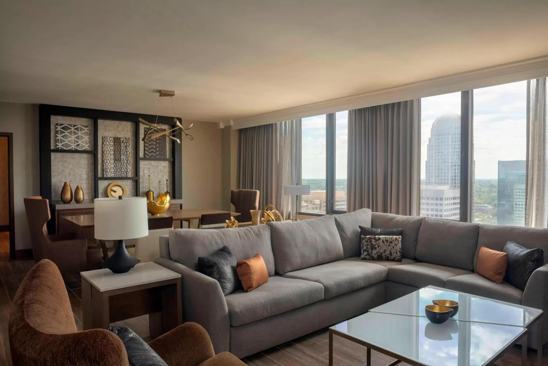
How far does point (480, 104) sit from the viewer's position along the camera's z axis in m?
4.67

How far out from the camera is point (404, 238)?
4.18 m

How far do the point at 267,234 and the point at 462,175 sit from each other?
2.84 meters

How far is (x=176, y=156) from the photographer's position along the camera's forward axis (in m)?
7.86

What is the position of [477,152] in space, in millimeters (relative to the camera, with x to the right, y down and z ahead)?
(2559, -378, 4707)

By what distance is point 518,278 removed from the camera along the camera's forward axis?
10.1 feet

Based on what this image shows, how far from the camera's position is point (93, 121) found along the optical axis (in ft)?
22.5

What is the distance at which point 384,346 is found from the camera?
6.54 ft

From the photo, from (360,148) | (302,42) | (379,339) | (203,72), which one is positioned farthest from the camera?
(360,148)

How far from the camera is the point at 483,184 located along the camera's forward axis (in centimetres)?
464

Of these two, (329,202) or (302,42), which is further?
(329,202)

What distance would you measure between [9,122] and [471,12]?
21.9 feet

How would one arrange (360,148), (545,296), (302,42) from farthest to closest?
(360,148)
(302,42)
(545,296)

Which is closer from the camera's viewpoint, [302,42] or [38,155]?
[302,42]

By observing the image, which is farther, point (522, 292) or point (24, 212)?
point (24, 212)

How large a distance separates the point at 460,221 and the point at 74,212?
19.5 ft

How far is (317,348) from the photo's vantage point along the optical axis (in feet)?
9.50

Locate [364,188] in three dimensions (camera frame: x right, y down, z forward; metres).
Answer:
(1.41, 0.09, 5.80)

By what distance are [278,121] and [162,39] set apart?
401 cm

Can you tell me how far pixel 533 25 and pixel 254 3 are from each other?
2298mm

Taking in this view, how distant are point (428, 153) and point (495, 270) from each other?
2.27 metres

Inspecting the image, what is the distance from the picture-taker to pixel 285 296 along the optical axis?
286cm

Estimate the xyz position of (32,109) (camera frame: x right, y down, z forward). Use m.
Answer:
(-4.08, -1.24, 6.33)
